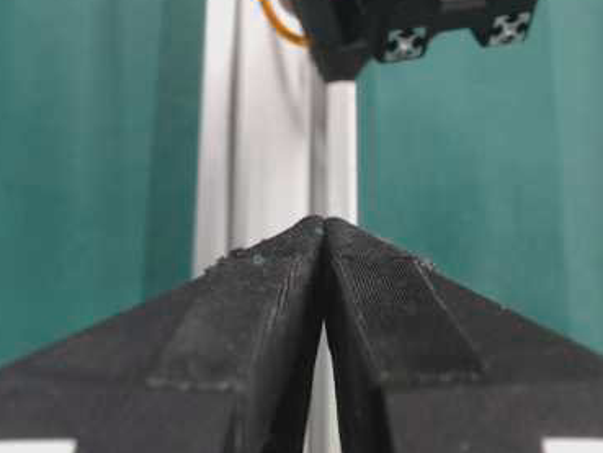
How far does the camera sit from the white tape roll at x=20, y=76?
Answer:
no white tape roll in view
